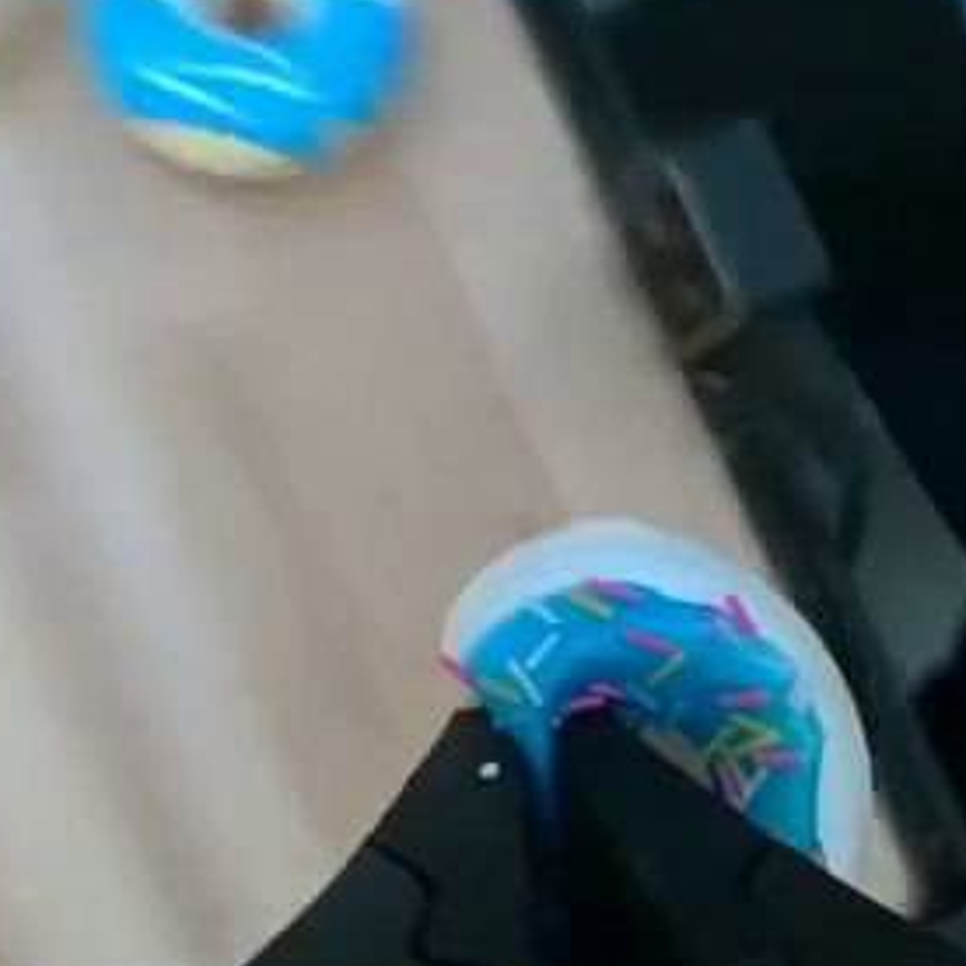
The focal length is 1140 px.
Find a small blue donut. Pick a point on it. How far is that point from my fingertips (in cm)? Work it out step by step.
Where the fingertips would meet: pixel (516, 734), depth ≈ 11.0 cm
Small blue donut: pixel (250, 99), depth ≈ 28.7 cm
Ahead = object depth - fingertip depth = 28.7 - 11.0 = 17.7 cm
Right of the fingertips ≈ -5.1 cm
Down from the fingertips ≈ -13.0 cm
Total distance = sqrt(ahead^2 + right^2 + down^2) = sqrt(17.7^2 + (-5.1)^2 + (-13.0)^2) = 22.5 cm
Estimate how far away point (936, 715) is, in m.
0.305
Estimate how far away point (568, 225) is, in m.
0.304
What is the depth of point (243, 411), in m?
0.296
